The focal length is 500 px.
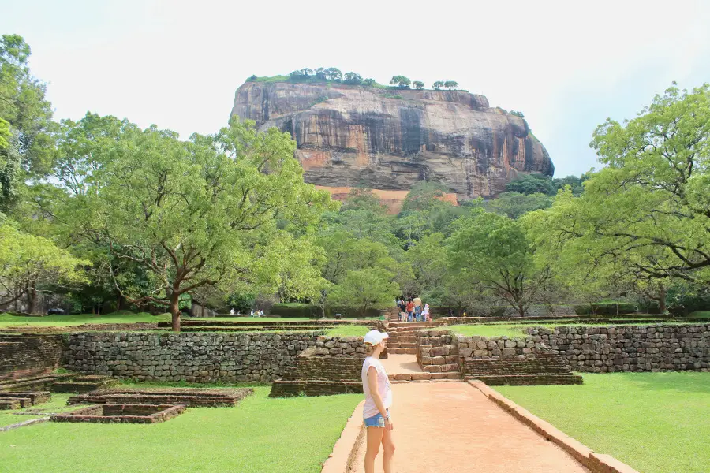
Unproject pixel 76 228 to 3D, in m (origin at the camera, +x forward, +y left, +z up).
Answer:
(20.92, 11.75, 0.35)

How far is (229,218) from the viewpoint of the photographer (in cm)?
1744

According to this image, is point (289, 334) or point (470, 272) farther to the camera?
point (470, 272)

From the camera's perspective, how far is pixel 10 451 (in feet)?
22.7

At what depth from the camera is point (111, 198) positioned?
1742 cm

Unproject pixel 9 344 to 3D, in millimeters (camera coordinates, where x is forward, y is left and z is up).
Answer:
(13969, 9710, -3029)

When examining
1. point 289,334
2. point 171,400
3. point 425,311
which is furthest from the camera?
point 425,311

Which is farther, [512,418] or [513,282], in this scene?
[513,282]

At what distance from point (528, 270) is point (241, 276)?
16.5m

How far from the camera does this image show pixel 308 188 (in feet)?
63.6

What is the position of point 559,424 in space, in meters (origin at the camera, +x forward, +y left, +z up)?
(6.99, -2.88, -2.65)

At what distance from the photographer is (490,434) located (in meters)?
6.63

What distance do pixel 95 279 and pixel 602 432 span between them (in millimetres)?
25375

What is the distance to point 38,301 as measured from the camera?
31.3 m

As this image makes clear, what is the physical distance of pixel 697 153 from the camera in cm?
1568

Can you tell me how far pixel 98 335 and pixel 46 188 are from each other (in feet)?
42.8

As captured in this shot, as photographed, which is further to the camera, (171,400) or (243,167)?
(243,167)

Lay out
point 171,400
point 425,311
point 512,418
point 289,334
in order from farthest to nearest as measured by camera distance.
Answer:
point 425,311, point 289,334, point 171,400, point 512,418

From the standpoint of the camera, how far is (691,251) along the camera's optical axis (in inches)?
654

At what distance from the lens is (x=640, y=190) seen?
16.2 meters

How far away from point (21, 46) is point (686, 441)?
32.7m

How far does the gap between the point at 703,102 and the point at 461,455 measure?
15.8 m

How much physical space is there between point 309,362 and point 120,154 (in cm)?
1059
